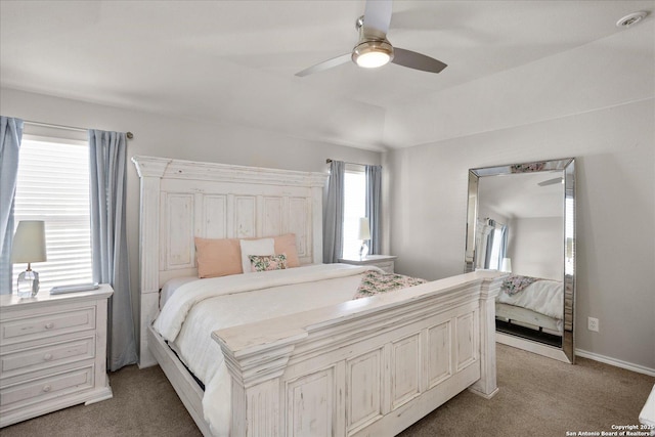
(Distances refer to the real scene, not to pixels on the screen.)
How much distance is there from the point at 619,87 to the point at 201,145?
3936 millimetres

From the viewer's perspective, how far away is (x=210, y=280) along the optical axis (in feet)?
8.61

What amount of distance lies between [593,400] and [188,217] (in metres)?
3.67

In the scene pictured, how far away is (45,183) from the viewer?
2682mm

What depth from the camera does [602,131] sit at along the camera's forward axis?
302 centimetres

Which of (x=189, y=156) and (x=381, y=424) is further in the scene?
(x=189, y=156)

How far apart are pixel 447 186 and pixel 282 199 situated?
2164mm

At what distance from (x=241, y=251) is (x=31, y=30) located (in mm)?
2224

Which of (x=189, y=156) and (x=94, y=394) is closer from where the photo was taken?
(x=94, y=394)

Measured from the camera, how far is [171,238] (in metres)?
3.09

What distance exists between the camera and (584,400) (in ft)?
7.71

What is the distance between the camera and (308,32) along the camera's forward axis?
2379 millimetres

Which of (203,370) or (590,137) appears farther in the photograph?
(590,137)

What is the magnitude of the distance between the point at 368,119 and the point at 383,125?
0.31 meters

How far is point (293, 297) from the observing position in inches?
90.3

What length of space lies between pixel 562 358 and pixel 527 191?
1.66m

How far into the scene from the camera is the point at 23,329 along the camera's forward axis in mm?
2129

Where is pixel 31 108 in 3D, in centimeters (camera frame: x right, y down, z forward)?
(-239, -88, 260)

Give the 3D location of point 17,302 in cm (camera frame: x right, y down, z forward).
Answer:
(-204, 55, 212)

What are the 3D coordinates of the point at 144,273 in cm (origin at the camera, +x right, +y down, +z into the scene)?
(-163, 49, 288)

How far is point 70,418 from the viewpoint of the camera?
2146 millimetres

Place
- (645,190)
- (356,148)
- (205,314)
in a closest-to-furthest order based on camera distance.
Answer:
(205,314), (645,190), (356,148)

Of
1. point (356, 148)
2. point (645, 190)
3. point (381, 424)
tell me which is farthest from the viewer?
point (356, 148)
